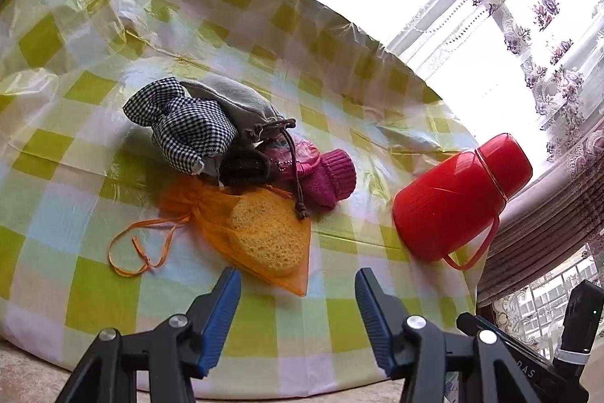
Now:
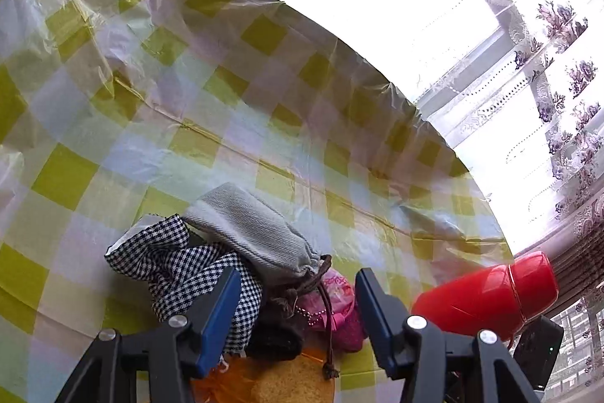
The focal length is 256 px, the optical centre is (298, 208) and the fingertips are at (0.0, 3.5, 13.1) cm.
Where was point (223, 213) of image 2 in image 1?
[208, 84]
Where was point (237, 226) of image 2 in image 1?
[218, 90]
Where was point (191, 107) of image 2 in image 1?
[185, 47]
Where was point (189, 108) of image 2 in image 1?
[184, 48]
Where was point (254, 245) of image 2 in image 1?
[230, 98]
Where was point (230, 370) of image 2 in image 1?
[206, 188]
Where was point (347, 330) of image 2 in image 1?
[316, 180]
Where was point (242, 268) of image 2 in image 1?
[220, 110]
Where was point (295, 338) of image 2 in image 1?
[262, 159]
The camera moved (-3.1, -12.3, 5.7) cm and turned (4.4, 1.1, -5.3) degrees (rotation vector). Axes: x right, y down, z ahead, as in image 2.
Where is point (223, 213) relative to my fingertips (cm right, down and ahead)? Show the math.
Match in image 1: (208, 84)
Lens distortion: too large to triangulate
Depth ≈ 18.3 cm
Right of the camera ≈ -5.6 cm
Down from the camera ≈ 0.4 cm
From the fingertips = (right, down, depth) − fingertips = (-5.6, 0.4, 18.3) − (0.0, 3.5, 13.1) = (-5.6, -3.1, 5.2) cm
If I closed now, would that point be between the fingertips? no
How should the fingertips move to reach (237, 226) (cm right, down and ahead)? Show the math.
Match in image 1: (218, 90)
Lens distortion: too large to triangulate
Depth ≈ 18.2 cm
Right of the camera = (x − centre x) × depth / focal length = (237 − 298) × 18.2 / 256 = -4.3 cm
Down from the camera = (y − centre y) × depth / focal length = (226 − 208) × 18.2 / 256 = 1.3 cm
From the fingertips = (right, down, depth) − fingertips = (-4.3, 1.3, 18.2) − (0.0, 3.5, 13.1) = (-4.3, -2.2, 5.1) cm
If I closed now, would that point be between the fingertips? no
